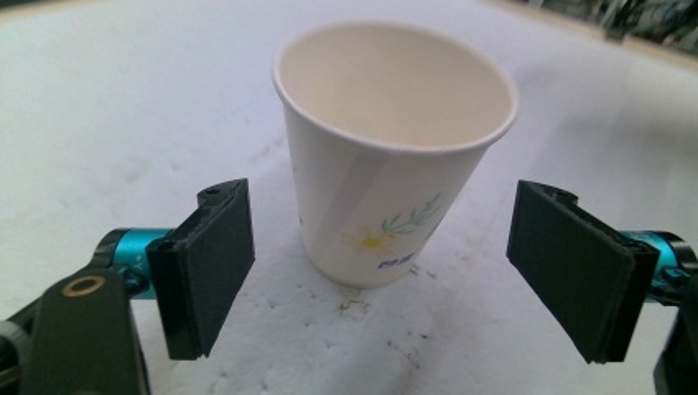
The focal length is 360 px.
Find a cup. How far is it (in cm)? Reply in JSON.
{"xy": [395, 165], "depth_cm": 8.7}
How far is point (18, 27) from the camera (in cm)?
25.7
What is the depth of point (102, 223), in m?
0.153
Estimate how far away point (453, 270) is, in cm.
15.7
